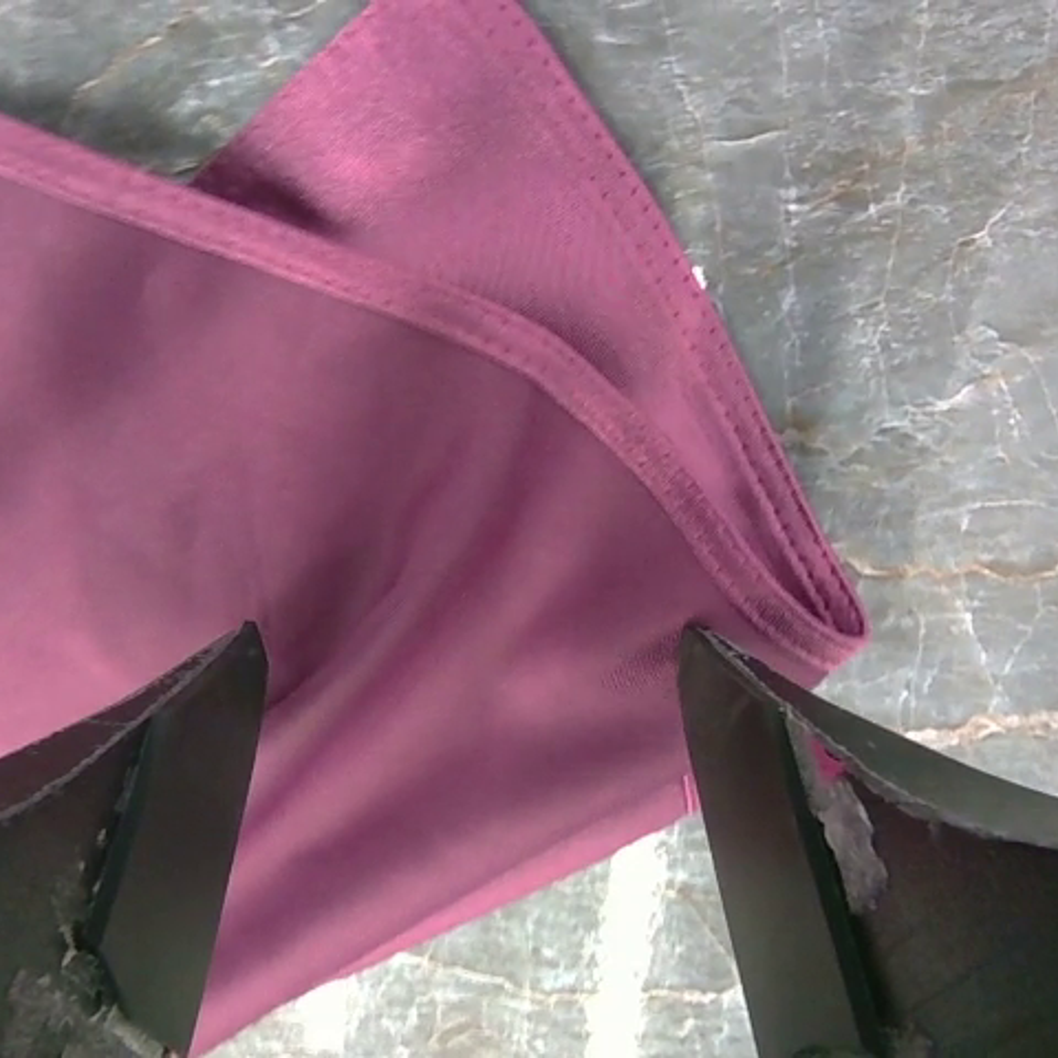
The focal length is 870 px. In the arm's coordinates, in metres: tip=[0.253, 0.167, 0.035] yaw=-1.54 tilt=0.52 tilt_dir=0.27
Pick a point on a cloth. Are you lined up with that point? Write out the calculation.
Cloth: at (393, 395)
Going straight down, the gripper lands at: (478, 621)
Gap right in the picture ≈ -0.016 m
Gap up in the picture ≈ 0.041 m
Picture right, in the arm's axes = (cos(yaw), sin(yaw)) = (cos(-1.54), sin(-1.54)) = (0.031, -1.000)
Picture up, in the arm's axes = (-sin(yaw), cos(yaw)) = (1.000, 0.031)
Move = gap right × picture right + gap up × picture up = -0.016 × (0.031, -1.000) + 0.041 × (1.000, 0.031) = (0.041, 0.017) m
New position = tip + move = (0.253, 0.167) + (0.041, 0.017) = (0.294, 0.184) m
Distance to move = √(0.041² + 0.017²) = 0.044 m
Lined up (within 0.02 m)? 0.044 ≥ 0.02, so no
